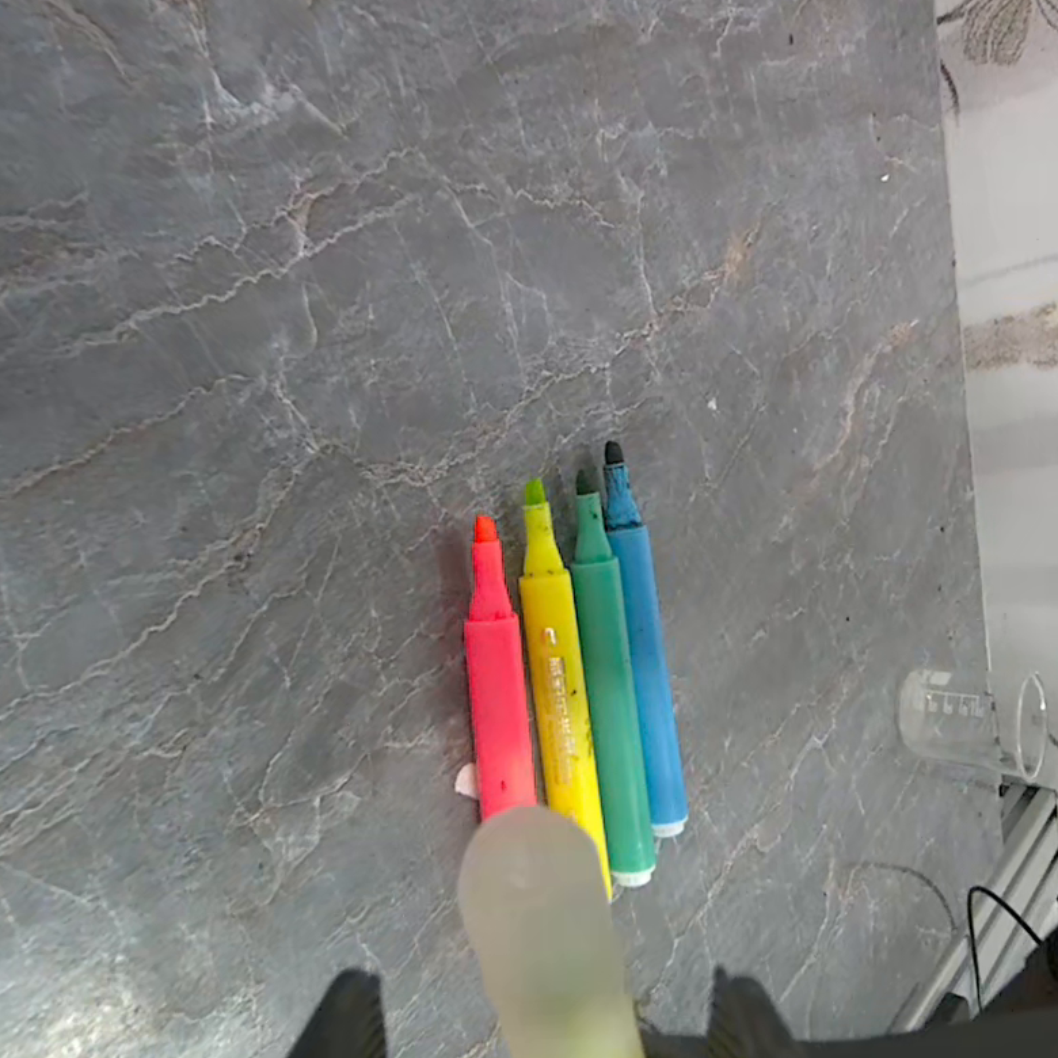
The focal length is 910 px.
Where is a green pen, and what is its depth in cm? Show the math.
Pixel: (600, 577)
Edges: (583, 471), (636, 885)
Size in pixels = √((636 − 583)² + (885 − 471)²) = 417 px
Physical size ≈ 12.0 cm
Distance = focal length × physical size / size in pixels = 910 × 12.0 / 417 = 26.2 cm
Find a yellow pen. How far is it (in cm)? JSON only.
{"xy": [555, 666], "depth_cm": 25.6}
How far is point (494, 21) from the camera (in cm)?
26.4
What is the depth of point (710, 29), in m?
0.347
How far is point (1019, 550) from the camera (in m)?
0.637
